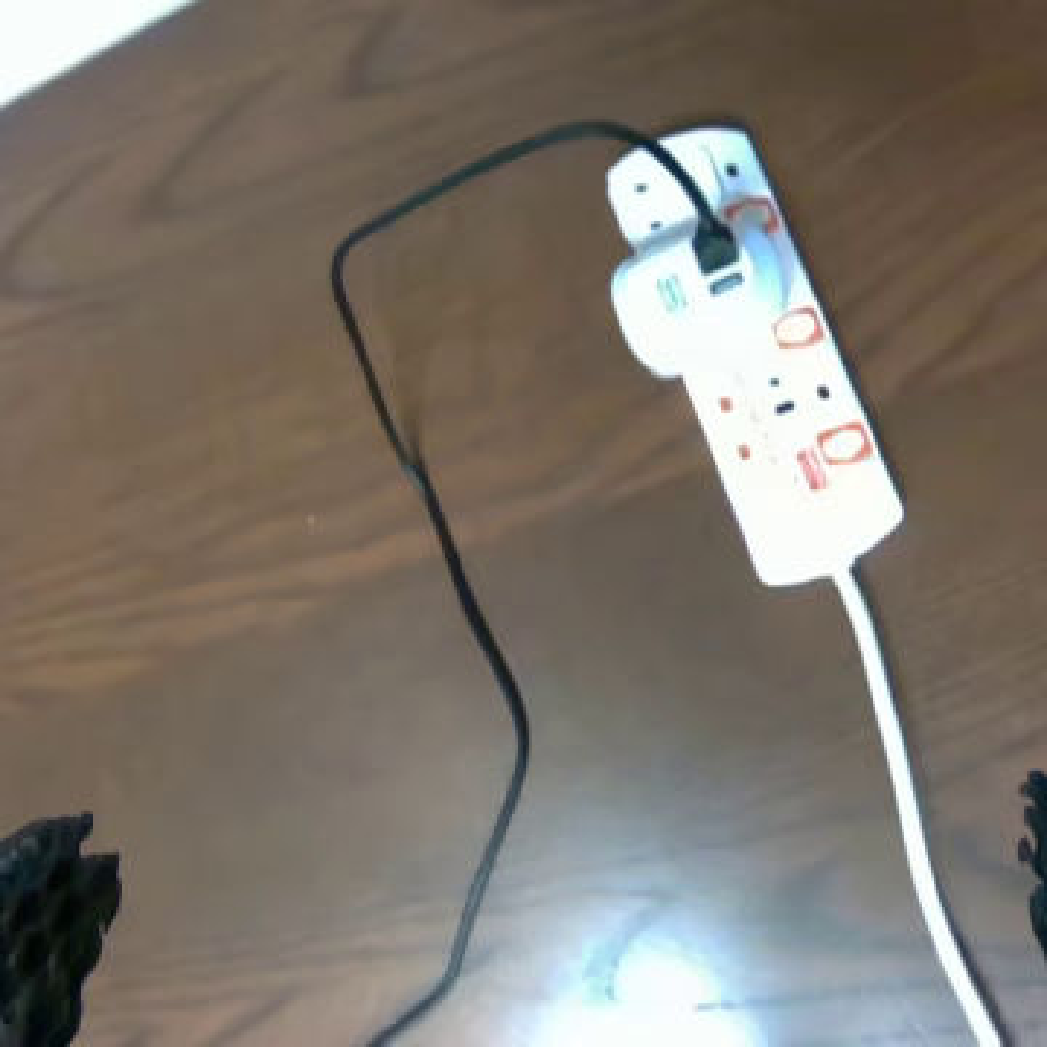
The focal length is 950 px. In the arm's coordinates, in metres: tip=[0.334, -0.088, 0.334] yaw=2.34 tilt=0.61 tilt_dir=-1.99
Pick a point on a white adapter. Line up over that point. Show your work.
White adapter: at (725, 330)
Where the gripper would land: (724, 691)
Offset right in the image ≈ 0.008 m
Offset up in the image ≈ 0.147 m
Image right, in the arm's axes = (cos(yaw), sin(yaw)) = (cos(2.34), sin(2.34)) = (-0.696, 0.718)
Image up, in the arm's axes = (-sin(yaw), cos(yaw)) = (-0.718, -0.696)
Move = offset right × image right + offset up × image up = 0.008 × (-0.696, 0.718) + 0.147 × (-0.718, -0.696) = (-0.111, -0.097) m
Target = tip + move = (0.334, -0.088) + (-0.111, -0.097) = (0.223, -0.185) m
Length of the move = √((-0.111)² + (-0.097)²) = 0.147 m
Lined up to begin with (within 0.02 m)? 0.147 ≥ 0.02, so no
